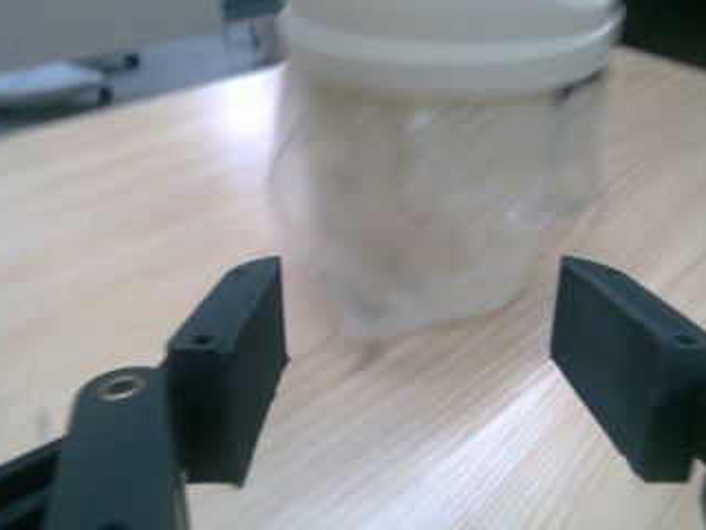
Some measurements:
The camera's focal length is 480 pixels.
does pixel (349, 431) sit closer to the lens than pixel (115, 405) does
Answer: no
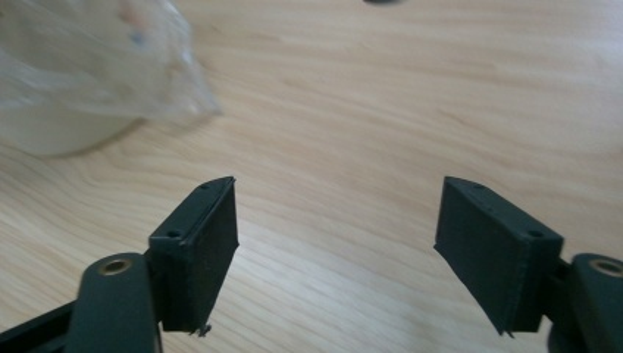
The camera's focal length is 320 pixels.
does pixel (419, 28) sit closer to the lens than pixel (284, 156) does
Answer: no
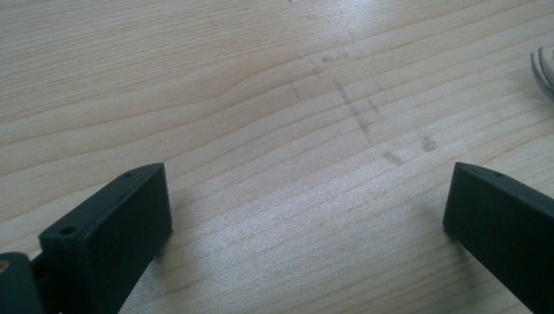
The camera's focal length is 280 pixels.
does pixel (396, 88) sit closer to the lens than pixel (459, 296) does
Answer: no
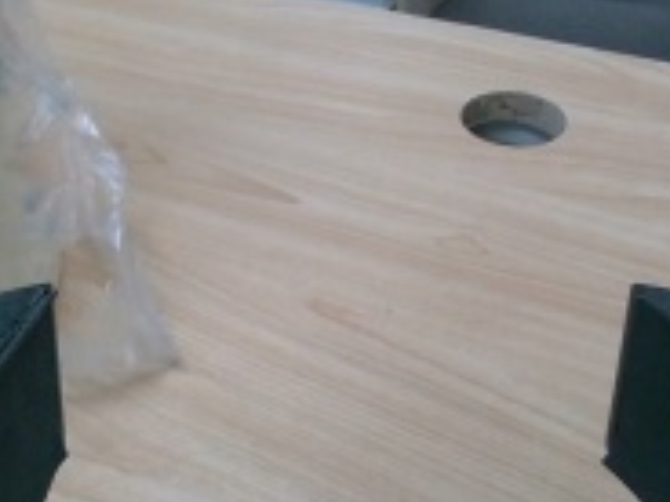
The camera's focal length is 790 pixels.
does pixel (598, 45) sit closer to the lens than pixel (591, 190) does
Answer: no
